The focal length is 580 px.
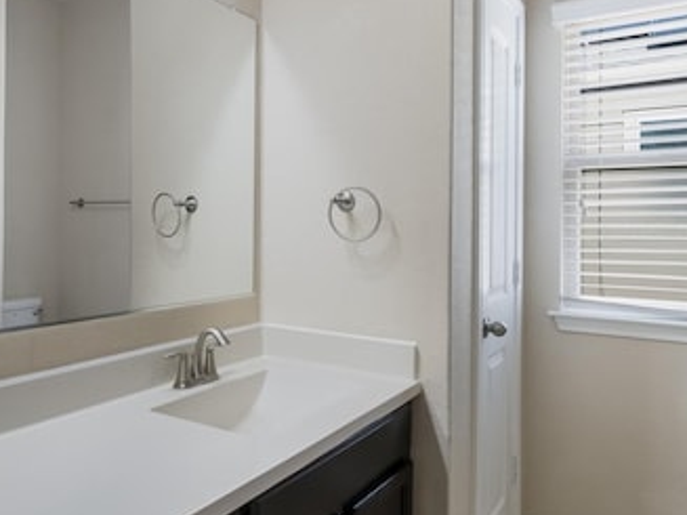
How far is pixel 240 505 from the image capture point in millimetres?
980

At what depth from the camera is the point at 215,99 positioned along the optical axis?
182cm

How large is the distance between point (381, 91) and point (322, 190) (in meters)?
0.35

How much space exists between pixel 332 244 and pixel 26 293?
0.87 meters

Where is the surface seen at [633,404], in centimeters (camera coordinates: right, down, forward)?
(107, 54, 228)

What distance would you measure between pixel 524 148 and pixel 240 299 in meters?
1.31

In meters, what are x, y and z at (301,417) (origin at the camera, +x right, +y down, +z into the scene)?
(-0.12, 0.42, 1.54)

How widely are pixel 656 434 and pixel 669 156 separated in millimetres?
1015

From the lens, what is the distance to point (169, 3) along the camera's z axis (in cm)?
159

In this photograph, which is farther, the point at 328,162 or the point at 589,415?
the point at 589,415

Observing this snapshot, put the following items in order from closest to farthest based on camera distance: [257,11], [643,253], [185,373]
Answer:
[185,373]
[257,11]
[643,253]

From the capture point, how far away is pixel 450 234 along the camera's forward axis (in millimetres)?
1623

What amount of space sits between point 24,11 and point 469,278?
4.48 feet

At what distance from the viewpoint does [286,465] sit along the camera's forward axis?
42.9 inches

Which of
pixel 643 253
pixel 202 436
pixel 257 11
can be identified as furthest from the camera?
pixel 643 253

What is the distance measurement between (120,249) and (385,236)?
0.74 meters

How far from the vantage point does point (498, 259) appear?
2075mm

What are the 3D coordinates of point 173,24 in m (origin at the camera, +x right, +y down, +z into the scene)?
(-0.50, -0.68, 1.62)

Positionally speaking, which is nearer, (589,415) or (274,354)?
(274,354)

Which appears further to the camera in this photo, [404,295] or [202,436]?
[404,295]

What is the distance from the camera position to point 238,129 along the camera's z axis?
1.86 m

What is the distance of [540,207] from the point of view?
94.6 inches

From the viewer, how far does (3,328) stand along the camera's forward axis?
1202 mm
